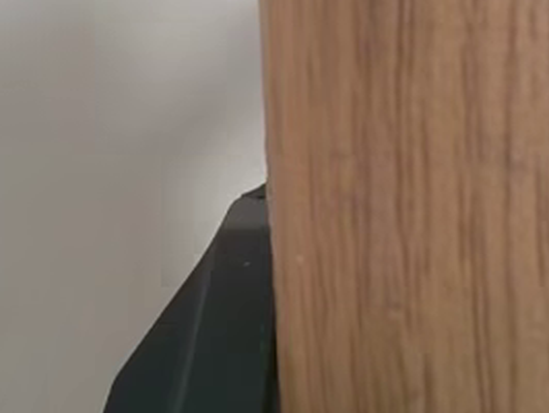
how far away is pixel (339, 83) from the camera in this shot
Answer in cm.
5.8 cm

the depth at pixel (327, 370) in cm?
6.0 cm

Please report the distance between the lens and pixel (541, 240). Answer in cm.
5.6 cm

